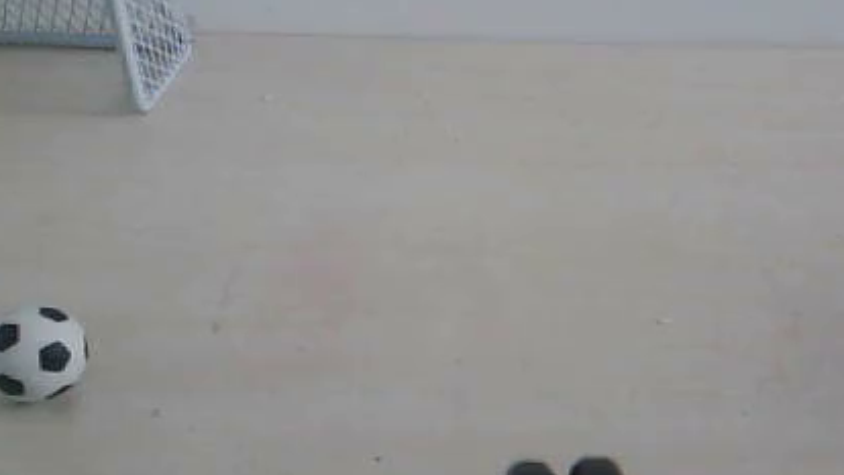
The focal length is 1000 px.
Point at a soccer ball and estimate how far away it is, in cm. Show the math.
Location: (37, 353)
Opposite edges: (34, 306), (34, 402)
Size in the image = 402 - 306 = 96 px
True size: about 3.5 cm
Distance = focal length * true size / size in the image = 1000 * 3.5 / 96 = 36.5 cm
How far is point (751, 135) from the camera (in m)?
0.574
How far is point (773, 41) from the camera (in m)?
0.665
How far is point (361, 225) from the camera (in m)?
0.485
